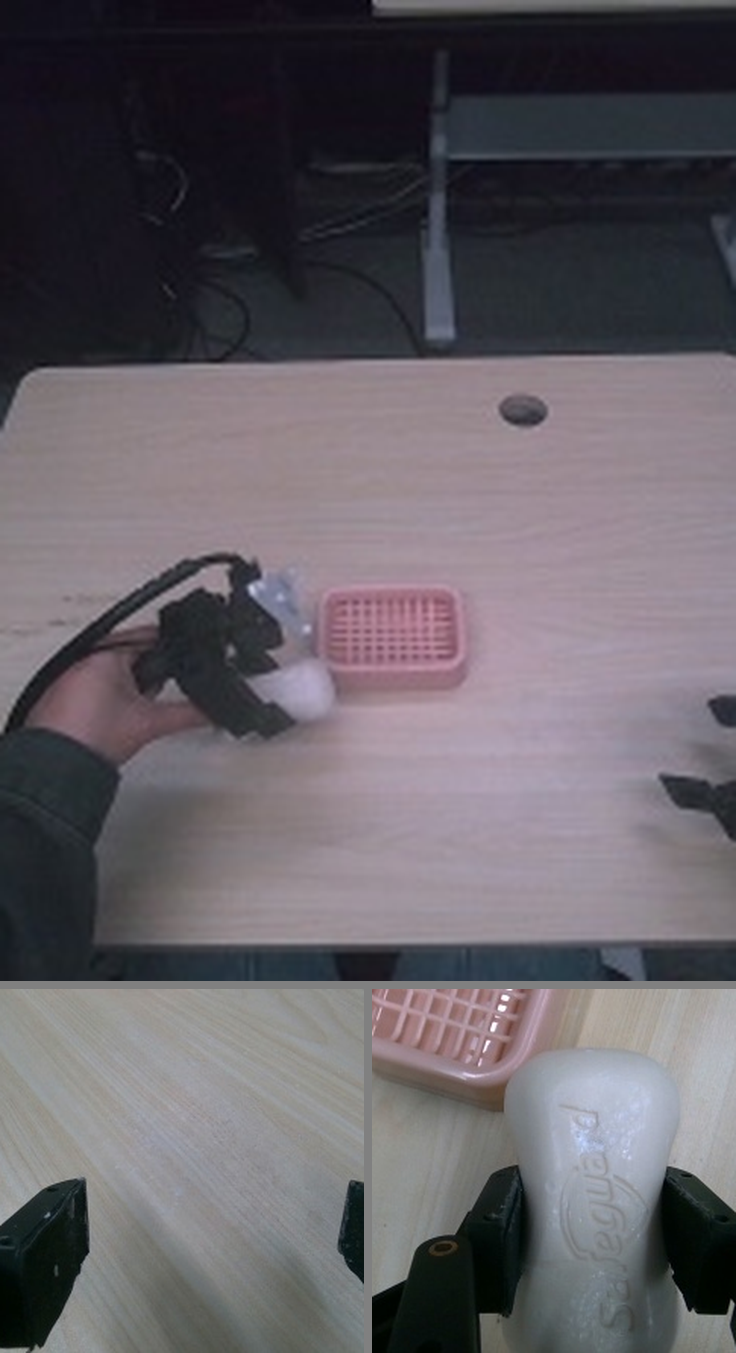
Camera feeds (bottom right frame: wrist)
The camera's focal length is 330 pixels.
Find the distance between the pink soap dish near (437, 1035) and the camera. Measure in inches. A rough figure will do. Format: JSON Answer: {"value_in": 6}
Find the distance between the surface at (557, 1161) and the camera. Measure in inches. A rough figure will do. Format: JSON Answer: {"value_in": 3}
Find the distance between the surface at (504, 1256) and the camera. Measure in inches. A rough figure will do. Format: JSON Answer: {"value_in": 3}
Find the distance between the surface at (409, 1323) and the camera. Measure in inches. A rough figure will do. Format: JSON Answer: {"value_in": 2}
Find the distance between the surface at (466, 1202) and the camera. Measure in inches. A rough figure will do. Format: JSON Answer: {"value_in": 6}
Find the distance between the surface at (388, 1209) and the camera. Measure in inches. A rough figure will do. Format: JSON Answer: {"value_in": 6}
Check: the surface at (440, 1008) nearer than 4 inches to camera? Format: JSON Answer: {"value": false}
Distance of the surface at (451, 1185) from the lens (inches)? A rough figure will do. Format: JSON Answer: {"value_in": 6}
